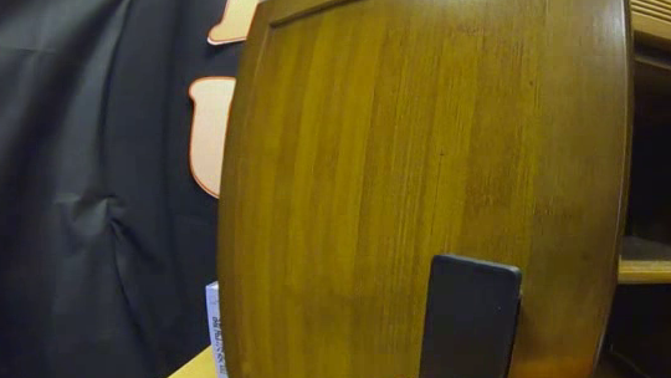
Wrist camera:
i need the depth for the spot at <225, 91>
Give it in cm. 28.8 cm.
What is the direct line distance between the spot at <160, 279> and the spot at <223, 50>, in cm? 20.9 cm.
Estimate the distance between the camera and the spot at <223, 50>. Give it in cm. 29.3 cm.
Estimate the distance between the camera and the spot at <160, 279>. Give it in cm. 30.1 cm.
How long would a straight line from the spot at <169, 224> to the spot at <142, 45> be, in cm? 17.8 cm.
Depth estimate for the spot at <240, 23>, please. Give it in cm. 29.2 cm.
